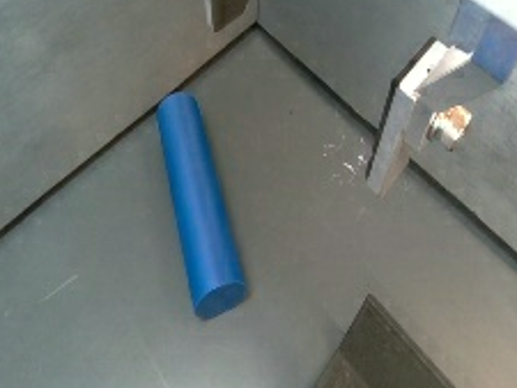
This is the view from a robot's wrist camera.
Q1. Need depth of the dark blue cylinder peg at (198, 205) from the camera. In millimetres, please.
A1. About 279 mm.

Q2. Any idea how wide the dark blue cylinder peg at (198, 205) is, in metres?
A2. About 0.035 m.

